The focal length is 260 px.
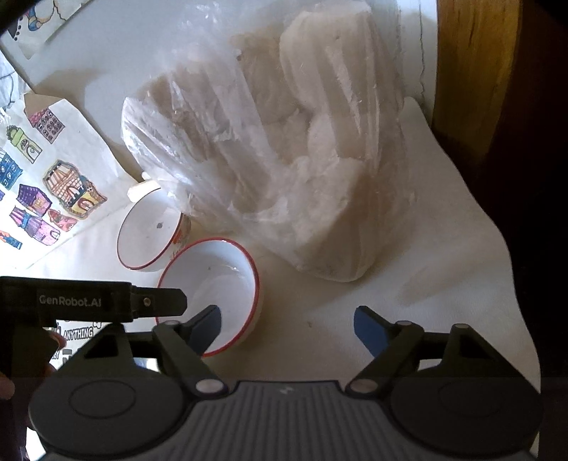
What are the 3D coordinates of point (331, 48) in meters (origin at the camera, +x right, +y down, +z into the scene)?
(0.023, -0.105, 0.108)

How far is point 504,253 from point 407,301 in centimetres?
8.9

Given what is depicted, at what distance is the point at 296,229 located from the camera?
124 millimetres

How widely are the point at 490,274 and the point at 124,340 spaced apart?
0.703ft

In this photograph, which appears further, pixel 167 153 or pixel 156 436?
pixel 167 153

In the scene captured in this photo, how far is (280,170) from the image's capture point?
12.1 centimetres

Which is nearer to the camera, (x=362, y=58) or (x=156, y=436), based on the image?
(x=156, y=436)

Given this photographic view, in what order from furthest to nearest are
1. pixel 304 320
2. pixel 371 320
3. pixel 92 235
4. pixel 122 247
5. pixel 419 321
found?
1. pixel 92 235
2. pixel 122 247
3. pixel 304 320
4. pixel 419 321
5. pixel 371 320

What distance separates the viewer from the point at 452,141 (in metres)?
0.198

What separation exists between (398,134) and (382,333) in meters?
0.103

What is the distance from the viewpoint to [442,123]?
19.9 cm

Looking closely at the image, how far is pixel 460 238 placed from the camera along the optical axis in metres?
0.165

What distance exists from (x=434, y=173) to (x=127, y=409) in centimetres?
24.3

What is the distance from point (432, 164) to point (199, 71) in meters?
0.197

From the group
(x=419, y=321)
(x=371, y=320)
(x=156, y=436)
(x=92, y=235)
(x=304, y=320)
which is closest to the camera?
(x=156, y=436)

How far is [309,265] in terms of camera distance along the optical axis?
13.1cm

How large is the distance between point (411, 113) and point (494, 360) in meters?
0.251

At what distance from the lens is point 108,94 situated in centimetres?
18.3

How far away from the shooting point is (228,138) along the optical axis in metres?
0.117

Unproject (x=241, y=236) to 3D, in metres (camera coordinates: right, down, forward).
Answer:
(-0.040, -0.009, 0.226)

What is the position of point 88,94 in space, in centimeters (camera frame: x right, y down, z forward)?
(-19.9, -15.2, 17.1)

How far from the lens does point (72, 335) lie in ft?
0.800

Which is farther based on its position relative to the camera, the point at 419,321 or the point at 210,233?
the point at 210,233
